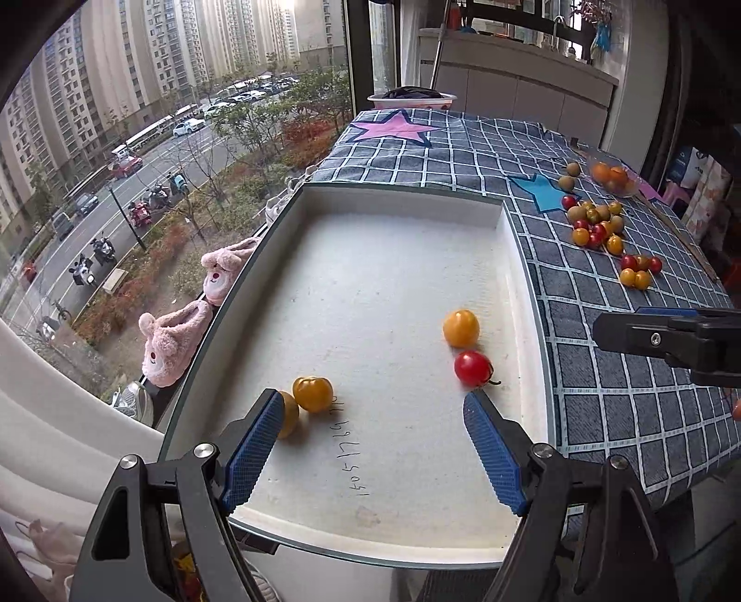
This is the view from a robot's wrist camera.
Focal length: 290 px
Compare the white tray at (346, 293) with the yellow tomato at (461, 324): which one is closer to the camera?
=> The yellow tomato.
